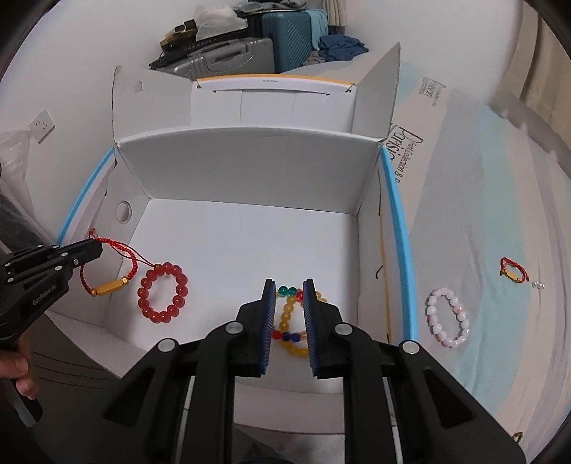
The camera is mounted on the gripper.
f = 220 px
Give the 3D distance separating the surface at <417, 376> and the surface at <227, 90>.
a: 892mm b: 498mm
Answer: b
need distance the surface at <373, 134> to the surface at <318, 317>
a: 232mm b: 377mm
Answer: a
From the camera's point of view, how much farther is the surface at <318, 317> than the surface at <417, 376>?
a: 112mm b: 38mm c: 65mm d: 22mm
Answer: b
